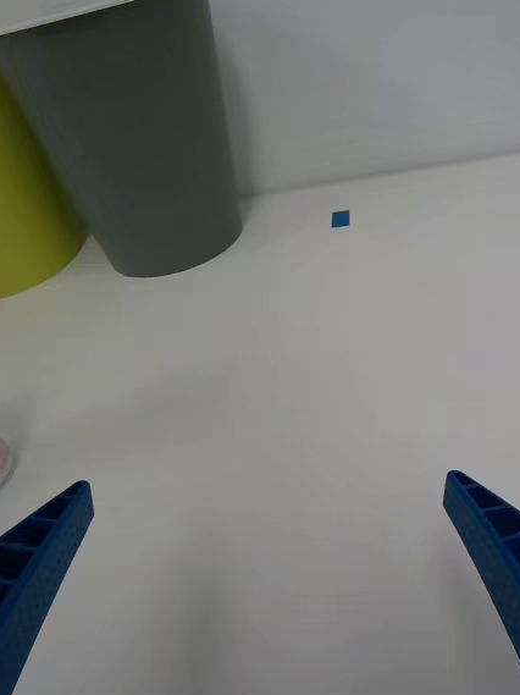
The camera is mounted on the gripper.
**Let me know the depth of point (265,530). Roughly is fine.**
10 inches

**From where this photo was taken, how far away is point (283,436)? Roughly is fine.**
12 inches

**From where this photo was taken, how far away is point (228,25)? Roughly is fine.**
20 inches

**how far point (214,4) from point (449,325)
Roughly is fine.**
16 inches

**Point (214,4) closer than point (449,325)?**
nope

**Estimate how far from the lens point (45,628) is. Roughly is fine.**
9 inches

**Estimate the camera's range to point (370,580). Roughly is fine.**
9 inches

